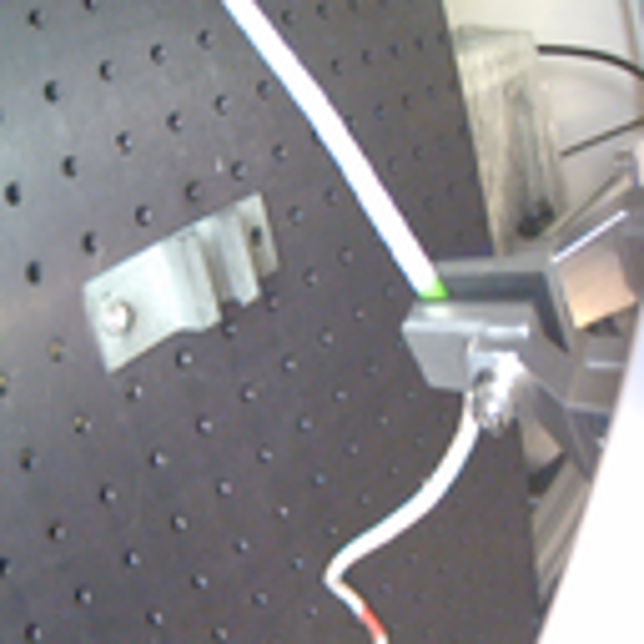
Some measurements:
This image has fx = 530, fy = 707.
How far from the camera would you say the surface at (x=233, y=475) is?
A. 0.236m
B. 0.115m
A
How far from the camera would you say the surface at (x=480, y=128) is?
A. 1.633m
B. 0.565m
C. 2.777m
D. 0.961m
B
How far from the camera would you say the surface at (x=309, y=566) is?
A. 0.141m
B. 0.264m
B
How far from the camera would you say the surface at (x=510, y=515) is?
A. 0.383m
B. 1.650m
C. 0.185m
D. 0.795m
A
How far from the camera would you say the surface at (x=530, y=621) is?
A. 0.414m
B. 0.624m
A
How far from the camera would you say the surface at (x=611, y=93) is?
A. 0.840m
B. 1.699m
A
